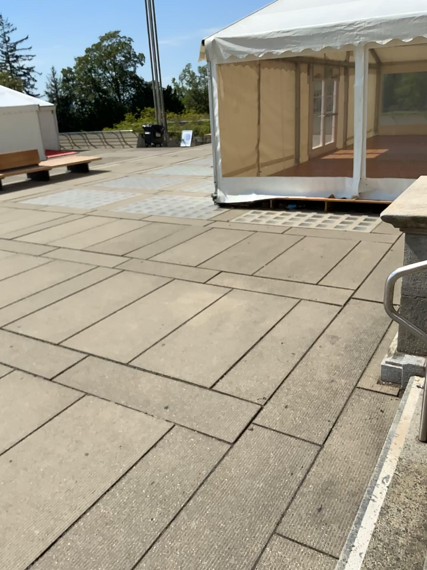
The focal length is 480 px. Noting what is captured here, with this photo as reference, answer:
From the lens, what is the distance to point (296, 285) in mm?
4805

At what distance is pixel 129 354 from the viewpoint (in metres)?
3.73

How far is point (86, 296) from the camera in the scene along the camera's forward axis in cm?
492

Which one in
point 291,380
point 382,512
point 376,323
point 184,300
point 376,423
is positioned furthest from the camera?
point 184,300

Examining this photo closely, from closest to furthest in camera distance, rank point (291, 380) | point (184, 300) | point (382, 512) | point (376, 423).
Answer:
1. point (382, 512)
2. point (376, 423)
3. point (291, 380)
4. point (184, 300)

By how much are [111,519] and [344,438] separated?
1.30m

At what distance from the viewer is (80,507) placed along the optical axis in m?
2.31

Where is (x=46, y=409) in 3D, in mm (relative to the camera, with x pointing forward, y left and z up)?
(3109, 1080, -852)

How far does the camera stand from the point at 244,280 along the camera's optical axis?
4.98 meters

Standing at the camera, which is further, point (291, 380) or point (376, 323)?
point (376, 323)

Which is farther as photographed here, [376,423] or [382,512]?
[376,423]

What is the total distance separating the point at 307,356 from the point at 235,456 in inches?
45.9

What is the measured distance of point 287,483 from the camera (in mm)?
2381

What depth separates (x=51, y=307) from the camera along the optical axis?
472 centimetres

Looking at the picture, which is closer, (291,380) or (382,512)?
(382,512)

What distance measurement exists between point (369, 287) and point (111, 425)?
2.88 metres

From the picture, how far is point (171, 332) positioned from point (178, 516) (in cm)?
192

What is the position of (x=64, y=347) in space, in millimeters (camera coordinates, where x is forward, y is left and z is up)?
(3922, 1216, -563)

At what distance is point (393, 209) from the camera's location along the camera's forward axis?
2736 mm

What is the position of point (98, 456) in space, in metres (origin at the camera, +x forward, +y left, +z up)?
(2.65, 0.64, -0.98)

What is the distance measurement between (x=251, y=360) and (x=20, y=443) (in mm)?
1623

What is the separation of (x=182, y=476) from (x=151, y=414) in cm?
60

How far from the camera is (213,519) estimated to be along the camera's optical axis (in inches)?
87.0
